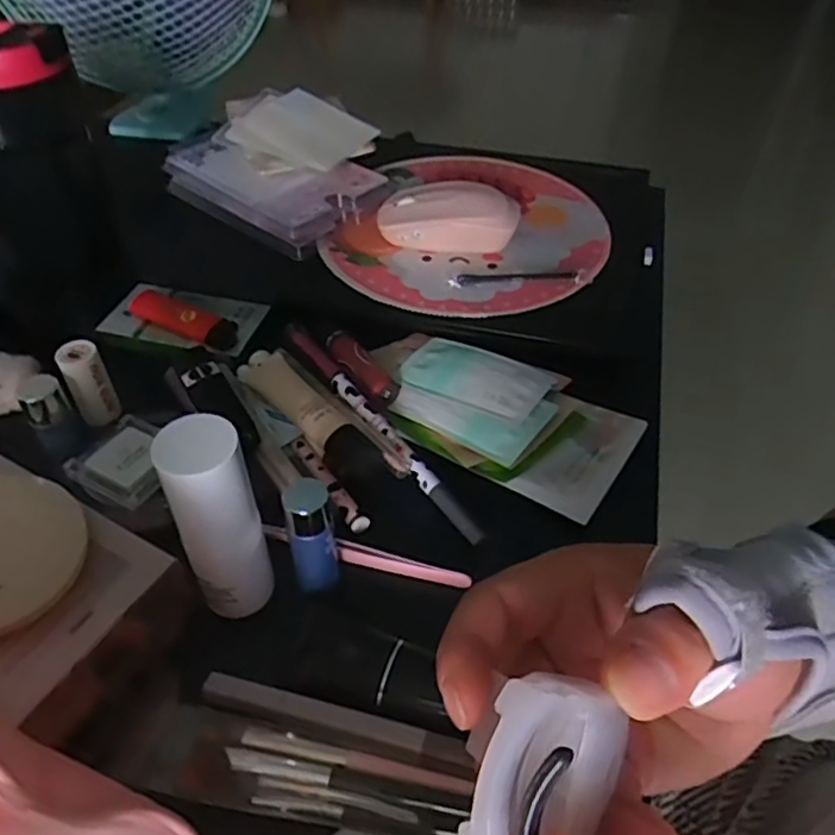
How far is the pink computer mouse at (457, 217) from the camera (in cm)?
48.3
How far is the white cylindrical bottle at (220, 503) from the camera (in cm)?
28.2
